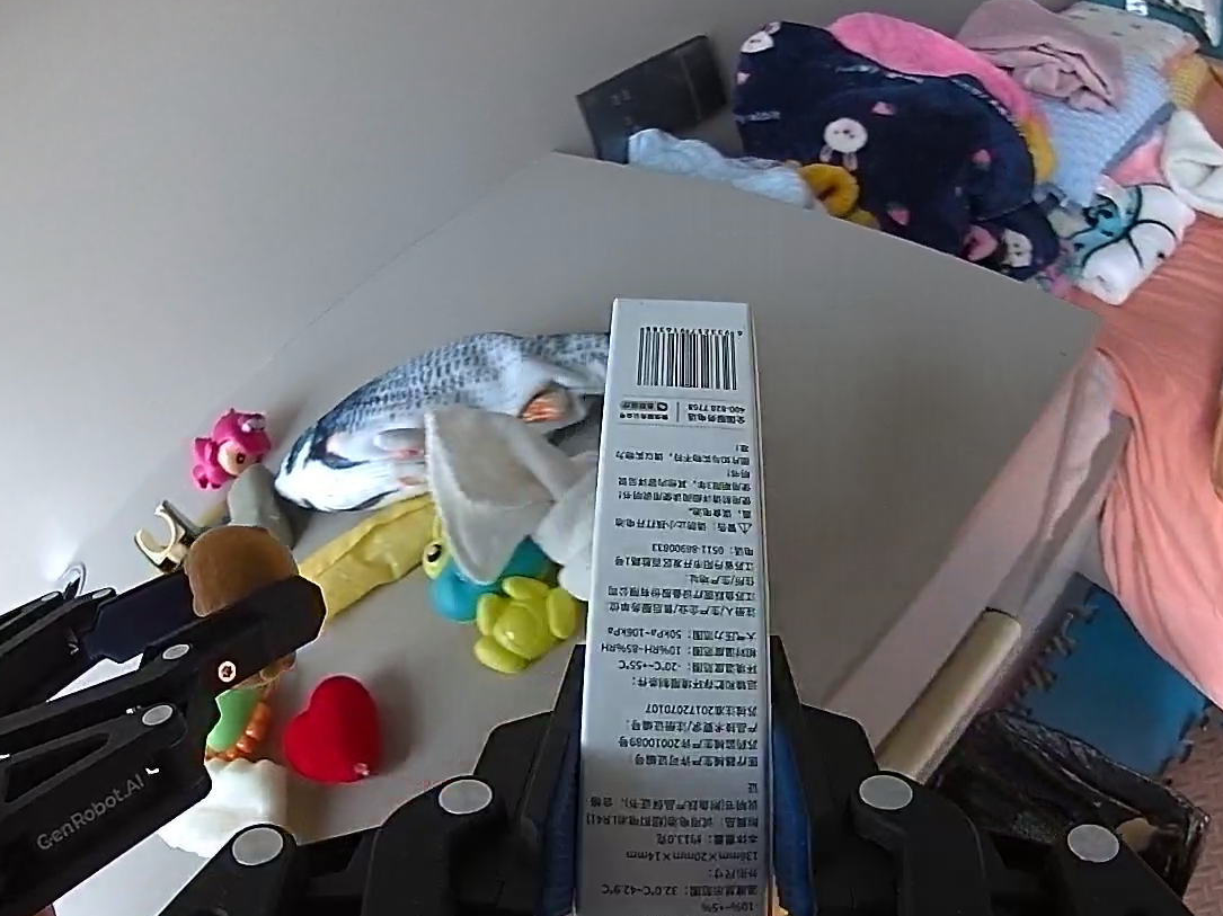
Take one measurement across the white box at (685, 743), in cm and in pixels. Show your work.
Actual size ≈ 2.7 cm
Edge pixels: (582, 743), (768, 743)
Size in the image = 768 - 582 = 186 px
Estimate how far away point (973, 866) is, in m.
0.06
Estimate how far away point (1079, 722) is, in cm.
82.9
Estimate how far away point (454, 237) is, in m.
0.52
